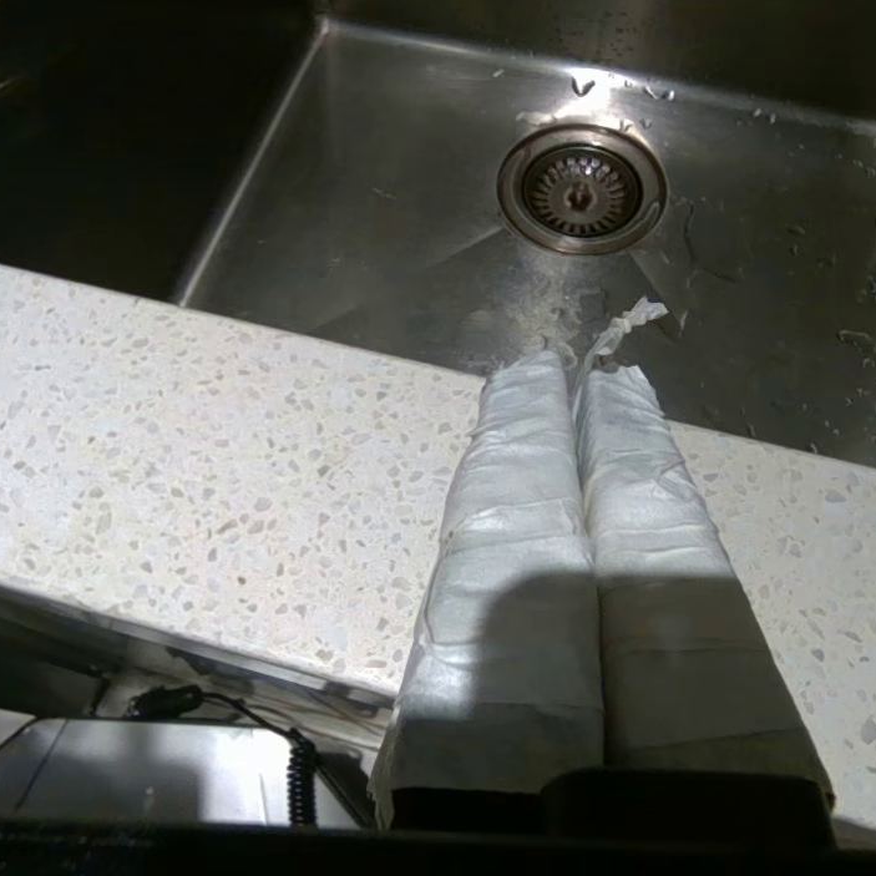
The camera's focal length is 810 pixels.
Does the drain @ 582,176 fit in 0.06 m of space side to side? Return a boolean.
False
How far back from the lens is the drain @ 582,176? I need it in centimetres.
54.9
